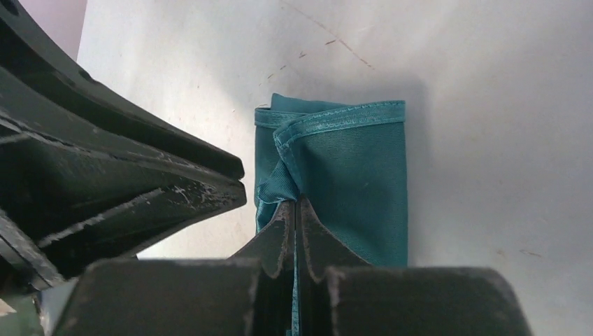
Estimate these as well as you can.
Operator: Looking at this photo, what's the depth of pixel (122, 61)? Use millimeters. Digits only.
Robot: 327
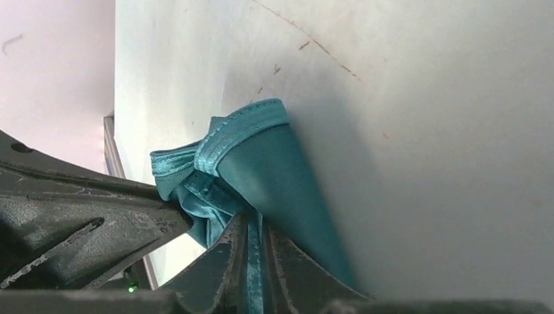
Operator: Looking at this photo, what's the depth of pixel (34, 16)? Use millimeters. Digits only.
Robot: 473
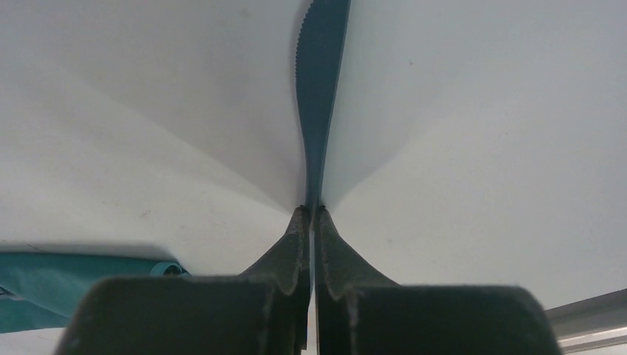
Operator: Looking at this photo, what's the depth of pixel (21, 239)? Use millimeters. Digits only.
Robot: 224
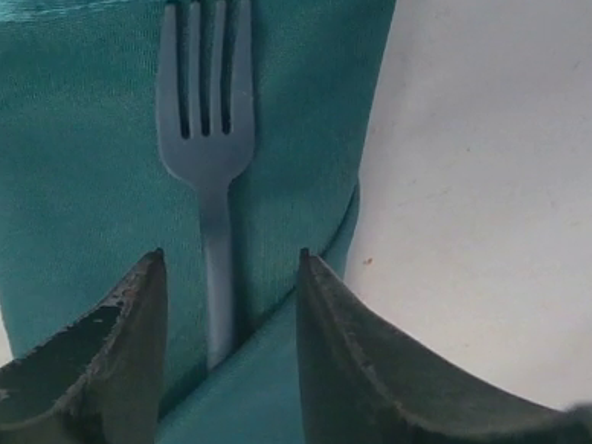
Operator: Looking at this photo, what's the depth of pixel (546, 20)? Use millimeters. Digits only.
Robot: 168
